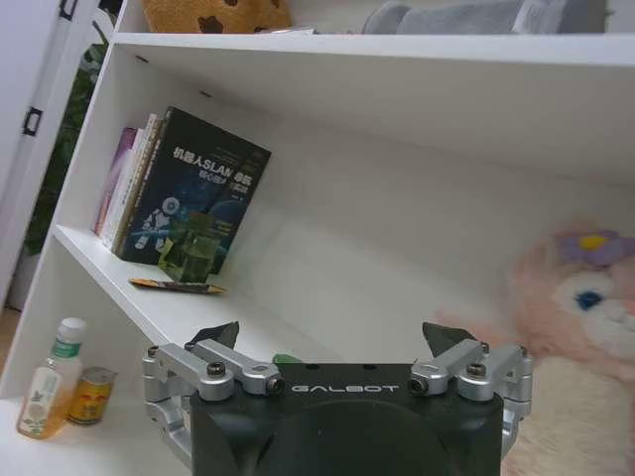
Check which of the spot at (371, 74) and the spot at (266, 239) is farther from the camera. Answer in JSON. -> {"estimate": "spot at (266, 239)"}
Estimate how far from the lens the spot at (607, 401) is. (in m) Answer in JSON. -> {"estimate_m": 0.282}
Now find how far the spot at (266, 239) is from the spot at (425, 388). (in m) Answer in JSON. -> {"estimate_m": 0.578}
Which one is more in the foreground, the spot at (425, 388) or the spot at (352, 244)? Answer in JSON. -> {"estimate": "spot at (425, 388)"}
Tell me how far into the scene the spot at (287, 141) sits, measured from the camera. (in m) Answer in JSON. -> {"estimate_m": 0.691}
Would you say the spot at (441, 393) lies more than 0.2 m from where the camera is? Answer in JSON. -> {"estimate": false}
